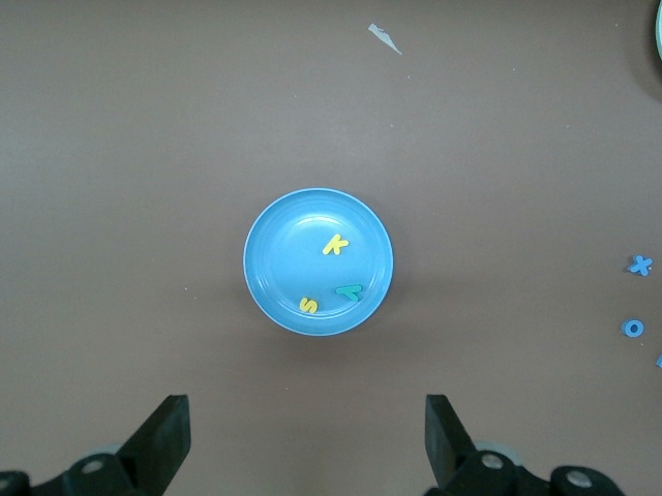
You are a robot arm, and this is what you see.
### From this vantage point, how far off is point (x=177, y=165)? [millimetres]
The distance from the camera to point (x=177, y=165) is 540 millimetres.

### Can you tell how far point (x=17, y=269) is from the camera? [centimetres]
Measured from the camera, point (x=17, y=269) is 56.5 centimetres away.

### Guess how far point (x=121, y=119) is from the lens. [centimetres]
Looking through the camera, point (x=121, y=119) is about 53.4 centimetres away.

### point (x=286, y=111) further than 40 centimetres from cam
Yep.

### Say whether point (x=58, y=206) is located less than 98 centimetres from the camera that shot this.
Yep.

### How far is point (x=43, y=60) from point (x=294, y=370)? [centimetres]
Going straight from point (x=43, y=60) to point (x=294, y=370) covers 53.7 centimetres.

